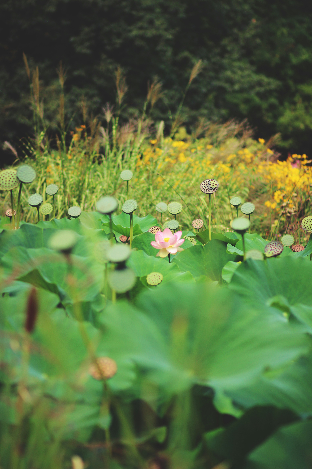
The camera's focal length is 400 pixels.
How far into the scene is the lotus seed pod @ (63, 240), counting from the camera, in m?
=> 1.109 metres
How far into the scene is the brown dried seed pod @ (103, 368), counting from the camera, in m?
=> 1.137 metres
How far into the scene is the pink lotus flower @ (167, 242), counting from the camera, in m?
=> 2.435 metres
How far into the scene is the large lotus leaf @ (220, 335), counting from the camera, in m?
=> 1.272 metres
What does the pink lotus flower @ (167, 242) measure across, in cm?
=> 19.5 centimetres
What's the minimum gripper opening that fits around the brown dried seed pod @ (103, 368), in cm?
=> 8.0 centimetres
